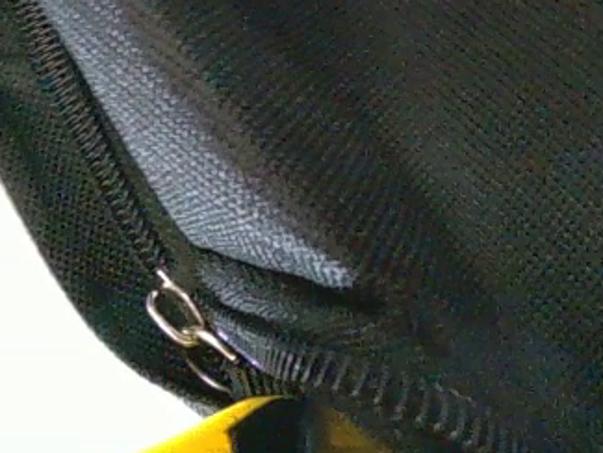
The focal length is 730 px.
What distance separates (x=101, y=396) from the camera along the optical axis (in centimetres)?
26.7

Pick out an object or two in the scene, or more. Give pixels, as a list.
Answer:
- zipper [436,416]

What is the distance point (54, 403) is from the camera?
0.28m

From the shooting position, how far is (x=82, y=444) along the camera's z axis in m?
0.28

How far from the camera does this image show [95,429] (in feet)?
0.89

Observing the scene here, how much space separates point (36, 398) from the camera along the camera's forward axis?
28.4 cm

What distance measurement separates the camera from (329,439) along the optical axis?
0.08 metres

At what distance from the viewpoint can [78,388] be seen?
10.69 inches
